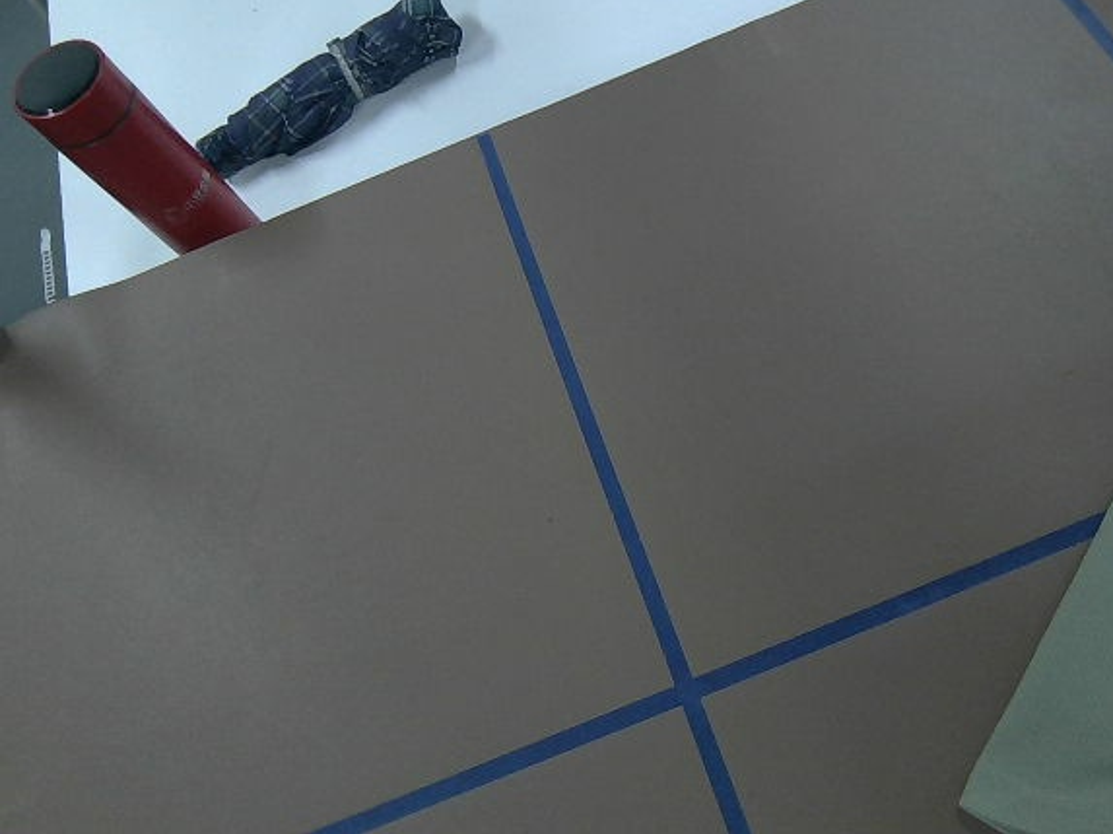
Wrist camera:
- For someone opposite the camera, to bring the umbrella at (296,111) closer to the red bottle at (74,96), should I say move it to your left or right?
A. left B. right
- B.
- Suppose the planner flips the frame vertically. Which side, left or right, holds the umbrella at (296,111)?
A. right B. left
- B.
